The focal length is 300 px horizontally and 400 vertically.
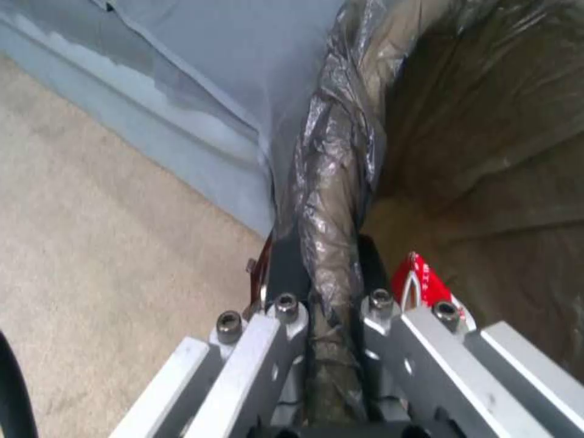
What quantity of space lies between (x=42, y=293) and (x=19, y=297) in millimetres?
41

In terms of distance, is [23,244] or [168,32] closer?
[168,32]

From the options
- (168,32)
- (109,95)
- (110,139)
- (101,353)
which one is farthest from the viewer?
(110,139)

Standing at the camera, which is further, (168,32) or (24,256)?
(24,256)

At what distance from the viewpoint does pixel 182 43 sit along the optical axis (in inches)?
15.71

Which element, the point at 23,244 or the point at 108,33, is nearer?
the point at 108,33

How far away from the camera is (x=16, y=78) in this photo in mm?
939

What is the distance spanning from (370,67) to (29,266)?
2.471 ft

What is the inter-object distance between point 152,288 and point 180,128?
9.69 inches

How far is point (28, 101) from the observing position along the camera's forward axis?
87.5cm

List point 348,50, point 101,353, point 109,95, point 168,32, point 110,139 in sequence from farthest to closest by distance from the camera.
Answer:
point 110,139 → point 109,95 → point 101,353 → point 168,32 → point 348,50

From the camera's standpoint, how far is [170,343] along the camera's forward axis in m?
0.54

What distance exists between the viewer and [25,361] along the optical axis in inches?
20.58

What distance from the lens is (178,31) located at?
1.324ft

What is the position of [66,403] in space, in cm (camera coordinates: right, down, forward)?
(-38.3, 23.2, 49.6)

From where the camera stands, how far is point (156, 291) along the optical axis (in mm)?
588

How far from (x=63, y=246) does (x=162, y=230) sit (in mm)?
206

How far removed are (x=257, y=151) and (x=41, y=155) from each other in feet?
2.26

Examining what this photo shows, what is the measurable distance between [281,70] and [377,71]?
25.3 cm

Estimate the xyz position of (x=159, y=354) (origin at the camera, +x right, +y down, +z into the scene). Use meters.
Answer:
(-0.239, 0.179, 0.530)

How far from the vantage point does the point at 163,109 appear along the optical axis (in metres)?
0.50

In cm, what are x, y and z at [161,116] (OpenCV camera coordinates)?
(-23.3, -14.1, 52.6)

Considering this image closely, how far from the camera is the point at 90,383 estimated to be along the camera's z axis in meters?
0.51
